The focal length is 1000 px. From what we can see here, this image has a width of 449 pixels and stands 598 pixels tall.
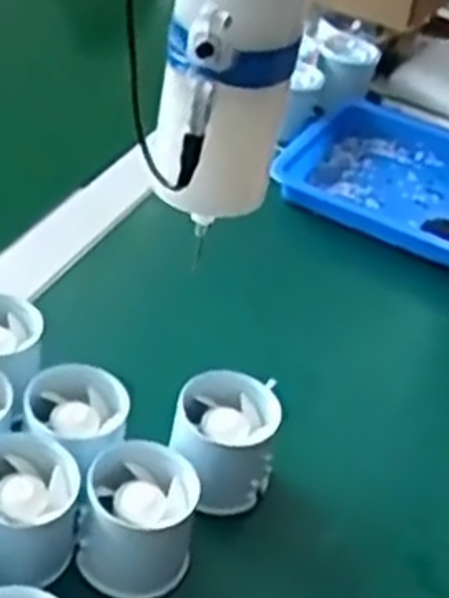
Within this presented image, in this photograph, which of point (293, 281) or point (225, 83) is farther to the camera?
point (293, 281)

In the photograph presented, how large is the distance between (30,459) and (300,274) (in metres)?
0.309

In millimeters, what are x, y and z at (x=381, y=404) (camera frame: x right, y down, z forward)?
(113, 76, 738)

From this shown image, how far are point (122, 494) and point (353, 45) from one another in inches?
21.99

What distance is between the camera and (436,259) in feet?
2.400

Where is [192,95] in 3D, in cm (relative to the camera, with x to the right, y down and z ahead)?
(-1.3, -8.3, 40.5)

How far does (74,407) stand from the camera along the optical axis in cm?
50.5

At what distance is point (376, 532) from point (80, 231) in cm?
30.9

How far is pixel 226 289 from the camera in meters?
0.725

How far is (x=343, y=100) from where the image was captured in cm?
90.0

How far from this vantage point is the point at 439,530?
0.748 meters

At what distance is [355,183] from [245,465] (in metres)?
0.357

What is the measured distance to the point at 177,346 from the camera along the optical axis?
74.9 cm

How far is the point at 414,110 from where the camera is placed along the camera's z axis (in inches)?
35.95

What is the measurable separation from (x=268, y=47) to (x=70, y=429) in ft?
0.702

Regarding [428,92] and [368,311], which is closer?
[368,311]

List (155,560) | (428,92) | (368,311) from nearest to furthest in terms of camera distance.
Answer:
(155,560)
(368,311)
(428,92)

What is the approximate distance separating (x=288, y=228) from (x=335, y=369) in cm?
10.9

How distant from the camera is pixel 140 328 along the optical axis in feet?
2.441

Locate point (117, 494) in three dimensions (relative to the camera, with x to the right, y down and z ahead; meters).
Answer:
(-0.051, 0.092, 0.471)

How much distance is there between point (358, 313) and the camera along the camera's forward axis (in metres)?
0.721

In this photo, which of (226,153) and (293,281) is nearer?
(226,153)

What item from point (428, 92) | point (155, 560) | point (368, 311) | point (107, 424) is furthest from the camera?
point (428, 92)
